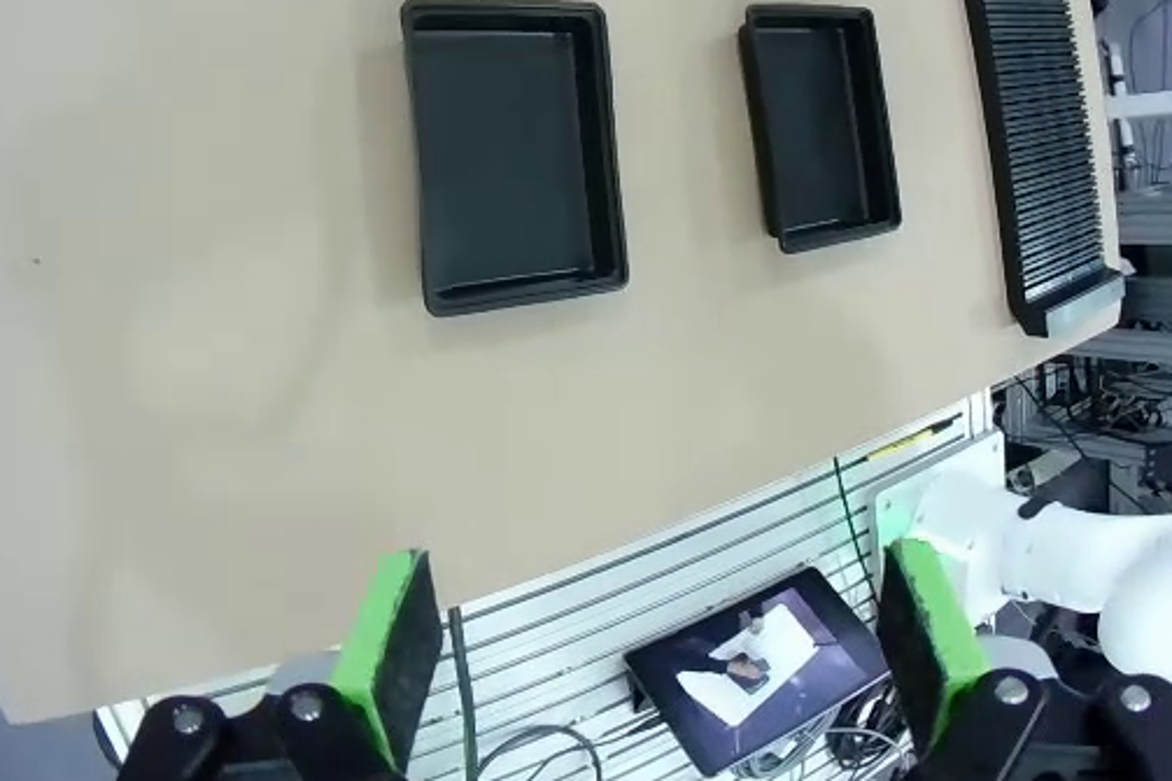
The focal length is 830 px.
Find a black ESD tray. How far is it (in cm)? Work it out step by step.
Pixel: (509, 78)
Edge pixels: (503, 3), (527, 302)
Size in the image = √((527 - 503)² + (302 - 3)²) = 300 px
Real size ≈ 19.0 cm
Depth = focal length · real size / size in the image = 830 · 19.0 / 300 = 52.6 cm
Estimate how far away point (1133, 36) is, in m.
2.669
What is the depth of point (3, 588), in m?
0.369
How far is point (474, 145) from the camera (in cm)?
51.8
